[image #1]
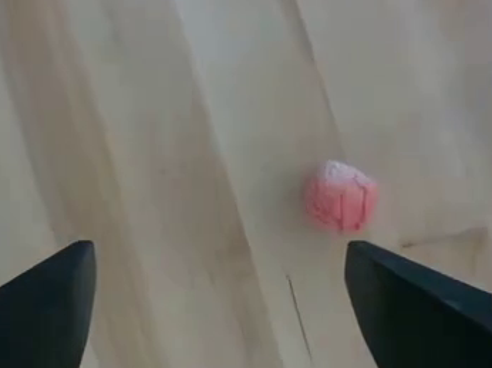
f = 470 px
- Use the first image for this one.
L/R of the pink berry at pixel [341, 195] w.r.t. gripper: right
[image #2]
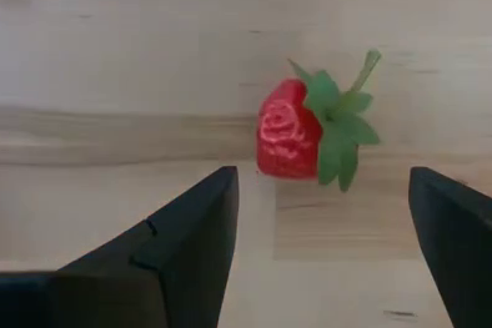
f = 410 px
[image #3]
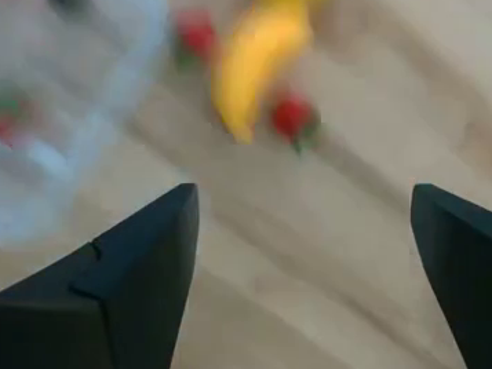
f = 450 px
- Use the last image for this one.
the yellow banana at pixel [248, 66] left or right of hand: left
